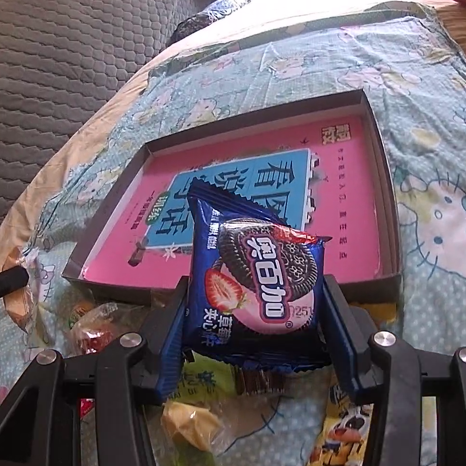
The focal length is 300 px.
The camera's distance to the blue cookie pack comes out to 4 inches.
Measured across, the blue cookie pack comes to 2 inches.
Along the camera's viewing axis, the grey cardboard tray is 6 inches out.
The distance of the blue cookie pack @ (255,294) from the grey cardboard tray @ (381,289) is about 4 inches.
